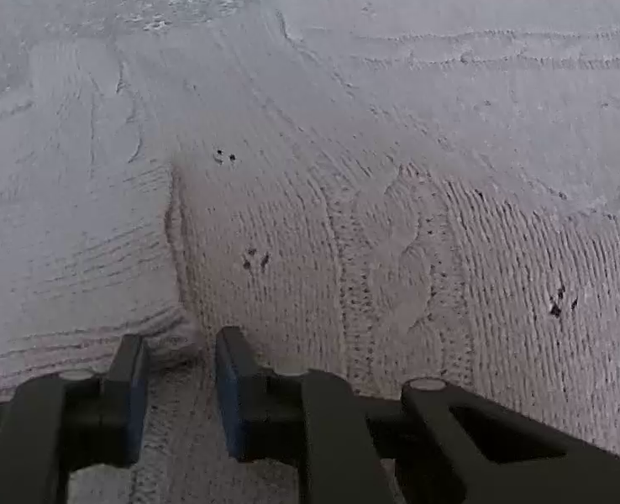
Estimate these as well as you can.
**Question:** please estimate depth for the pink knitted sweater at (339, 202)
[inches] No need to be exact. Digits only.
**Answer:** 7

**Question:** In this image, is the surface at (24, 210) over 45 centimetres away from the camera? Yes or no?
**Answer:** No.

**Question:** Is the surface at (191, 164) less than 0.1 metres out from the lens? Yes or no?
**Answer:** No.

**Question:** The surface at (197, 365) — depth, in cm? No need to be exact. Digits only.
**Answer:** 15

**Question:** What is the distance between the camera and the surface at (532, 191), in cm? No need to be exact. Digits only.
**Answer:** 16

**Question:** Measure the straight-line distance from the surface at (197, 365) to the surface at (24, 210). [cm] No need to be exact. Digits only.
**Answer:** 11

